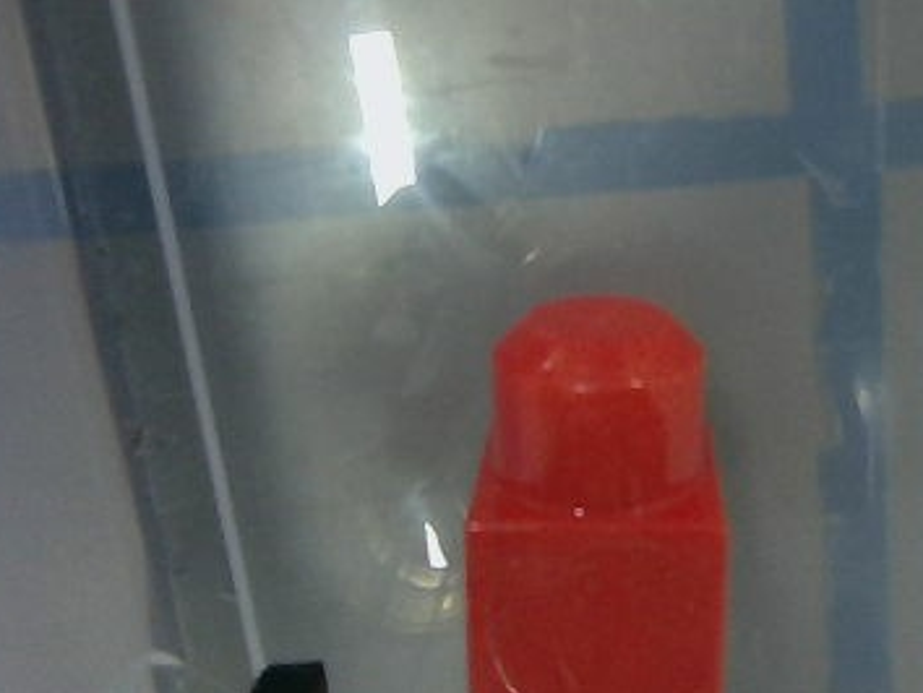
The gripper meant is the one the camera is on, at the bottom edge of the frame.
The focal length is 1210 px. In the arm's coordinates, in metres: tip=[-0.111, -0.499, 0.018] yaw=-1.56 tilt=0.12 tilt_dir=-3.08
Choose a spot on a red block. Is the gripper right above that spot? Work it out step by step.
Red block: pixel (595, 577)
Spot straight below the gripper: (690, 685)
Error right in the image ≈ -0.012 m
Error up in the image ≈ 0.024 m
Image right, in the arm's axes = (cos(yaw), sin(yaw)) = (cos(-1.56), sin(-1.56)) = (0.011, -1.000)
Image up, in the arm's axes = (-sin(yaw), cos(yaw)) = (1.000, 0.011)
Move = error right × image right + error up × image up = -0.012 × (0.011, -1.000) + 0.024 × (1.000, 0.011) = (0.024, 0.012) m
Goal = tip + move = (-0.111, -0.499) + (0.024, 0.012) = (-0.087, -0.487) m
Distance to move = √(0.024² + 0.012²) = 0.027 m
Lined up (within 0.02 m)? 0.027 ≥ 0.02, so no
